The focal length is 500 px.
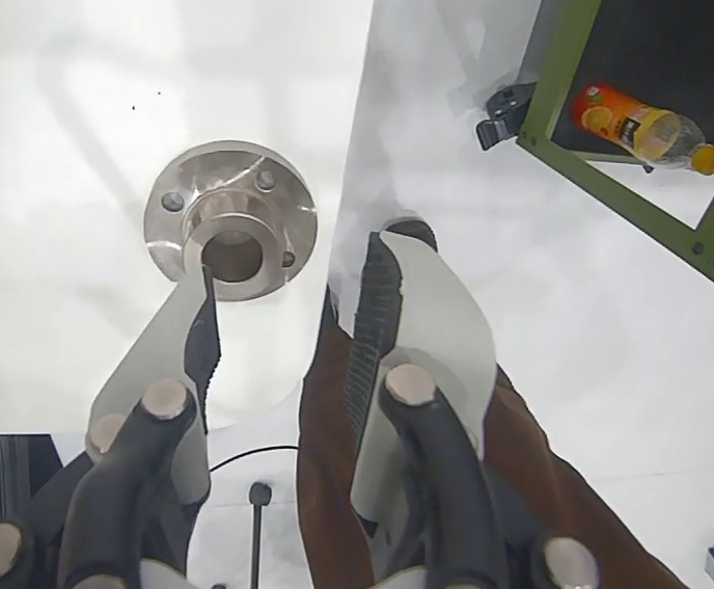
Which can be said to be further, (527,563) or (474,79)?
(474,79)

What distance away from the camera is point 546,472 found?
54.6 centimetres

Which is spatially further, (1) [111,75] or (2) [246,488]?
(2) [246,488]

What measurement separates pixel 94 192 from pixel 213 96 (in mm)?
48

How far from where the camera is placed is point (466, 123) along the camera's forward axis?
78.8cm

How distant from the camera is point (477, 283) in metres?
0.988

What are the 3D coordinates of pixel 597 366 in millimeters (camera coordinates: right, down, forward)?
(558, 167, 1231)

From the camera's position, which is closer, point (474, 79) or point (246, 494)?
point (474, 79)

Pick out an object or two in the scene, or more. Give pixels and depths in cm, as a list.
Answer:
- metal flange [230,225]: 14.0 cm
- orange drink bottle [641,130]: 61.5 cm

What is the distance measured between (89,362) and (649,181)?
1011 millimetres

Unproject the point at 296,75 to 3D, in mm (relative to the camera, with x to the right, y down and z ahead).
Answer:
(-18, -62, 138)

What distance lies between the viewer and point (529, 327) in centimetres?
109.8

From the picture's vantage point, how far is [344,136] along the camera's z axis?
0.496 ft

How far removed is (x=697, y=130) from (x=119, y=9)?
2.188 ft

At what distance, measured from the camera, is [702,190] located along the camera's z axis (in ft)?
3.268

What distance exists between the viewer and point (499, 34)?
719 millimetres

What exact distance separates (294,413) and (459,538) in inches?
42.81

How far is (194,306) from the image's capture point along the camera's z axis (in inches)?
4.21
